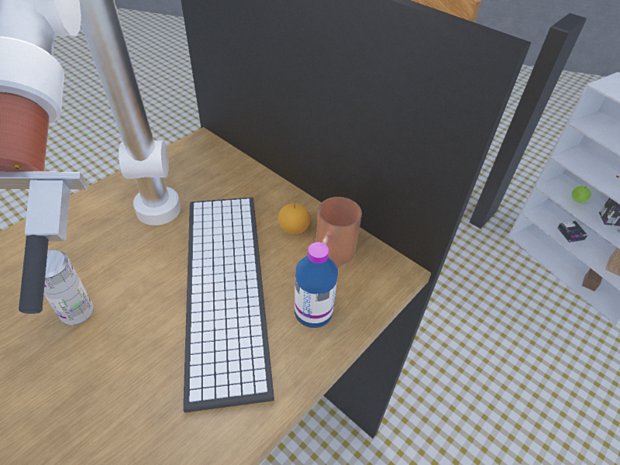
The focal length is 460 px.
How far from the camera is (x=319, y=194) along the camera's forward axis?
3.184 feet

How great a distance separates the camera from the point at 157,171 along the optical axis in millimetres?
832

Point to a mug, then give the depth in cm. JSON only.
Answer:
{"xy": [339, 235], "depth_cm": 80.8}

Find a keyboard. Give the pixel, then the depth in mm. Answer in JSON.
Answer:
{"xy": [225, 309], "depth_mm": 775}

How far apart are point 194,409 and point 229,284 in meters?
0.217

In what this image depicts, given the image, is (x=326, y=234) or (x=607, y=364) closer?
(x=326, y=234)

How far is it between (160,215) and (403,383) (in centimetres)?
109.2

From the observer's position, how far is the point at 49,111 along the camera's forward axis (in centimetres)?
40.4

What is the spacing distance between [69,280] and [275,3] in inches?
21.60

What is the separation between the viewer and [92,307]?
77.3 centimetres

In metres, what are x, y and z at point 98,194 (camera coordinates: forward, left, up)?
(0.973, 0.443, 0.080)

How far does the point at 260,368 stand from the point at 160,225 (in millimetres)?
379

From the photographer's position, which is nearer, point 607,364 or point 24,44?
point 24,44

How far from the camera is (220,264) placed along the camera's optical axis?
0.836m

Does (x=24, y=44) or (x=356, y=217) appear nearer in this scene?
(x=24, y=44)

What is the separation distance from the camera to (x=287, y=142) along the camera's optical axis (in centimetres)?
95.1

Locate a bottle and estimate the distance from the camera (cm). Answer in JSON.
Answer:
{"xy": [315, 287], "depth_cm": 69.2}

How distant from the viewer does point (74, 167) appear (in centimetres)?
232.5

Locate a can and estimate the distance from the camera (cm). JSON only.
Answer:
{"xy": [66, 290], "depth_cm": 69.7}

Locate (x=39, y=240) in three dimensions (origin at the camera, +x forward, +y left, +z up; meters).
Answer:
(0.361, 0.210, -0.006)

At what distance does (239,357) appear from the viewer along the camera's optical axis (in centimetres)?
71.7
